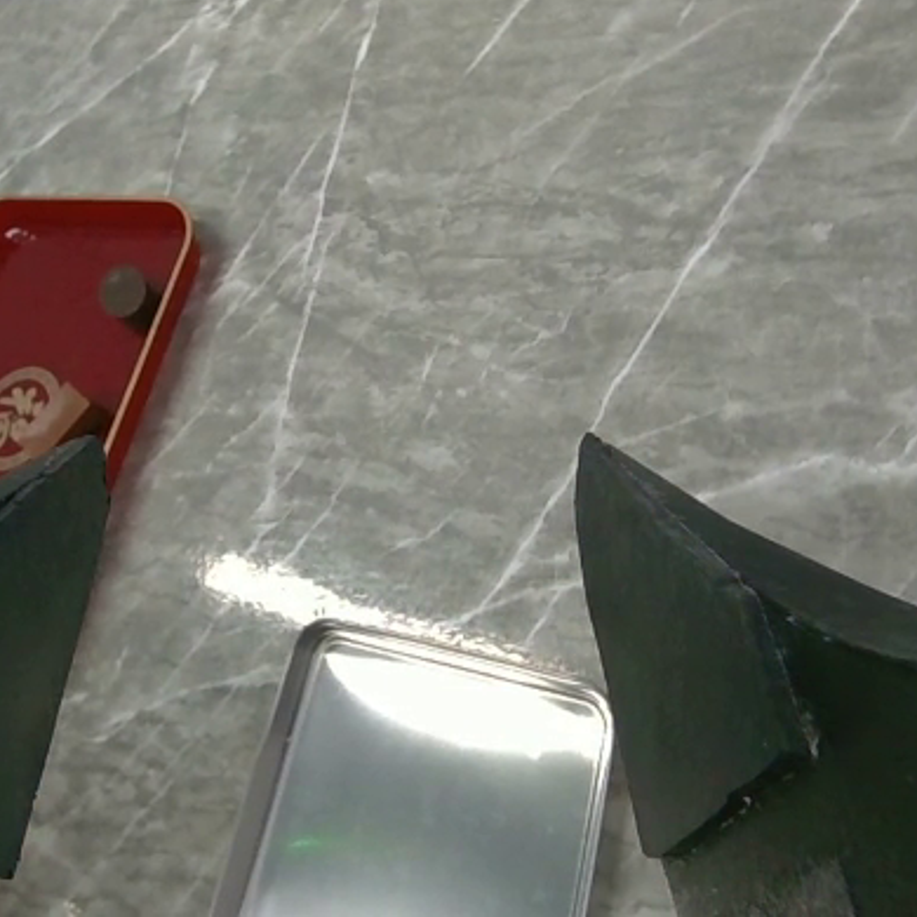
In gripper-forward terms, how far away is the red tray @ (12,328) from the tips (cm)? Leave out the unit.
24.3
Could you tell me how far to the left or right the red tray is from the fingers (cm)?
left by 18.8
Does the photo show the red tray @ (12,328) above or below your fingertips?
above
